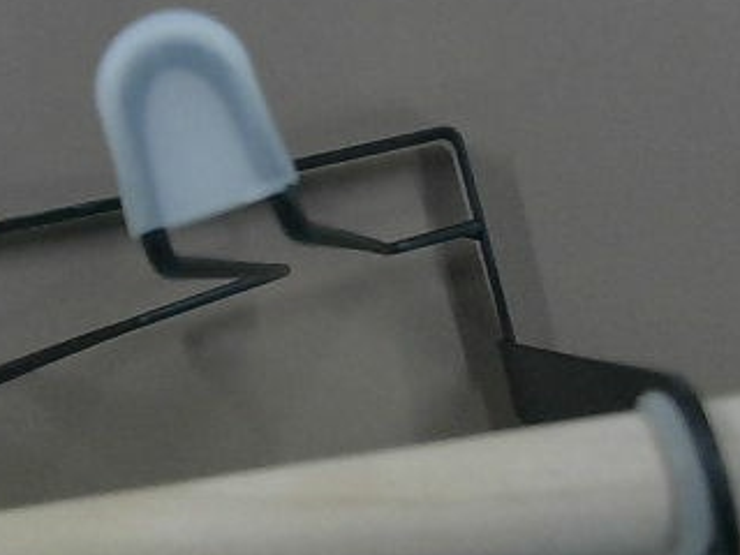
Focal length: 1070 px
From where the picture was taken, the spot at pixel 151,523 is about 104 millimeters away.
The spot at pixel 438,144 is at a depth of 289 millimeters.
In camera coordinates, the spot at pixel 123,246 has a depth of 288 millimeters.
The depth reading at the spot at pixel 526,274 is 287 millimeters.
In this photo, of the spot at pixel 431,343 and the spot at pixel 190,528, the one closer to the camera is the spot at pixel 190,528.
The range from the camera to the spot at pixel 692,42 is 290 millimeters.
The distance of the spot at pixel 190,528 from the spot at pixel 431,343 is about 185 millimeters.
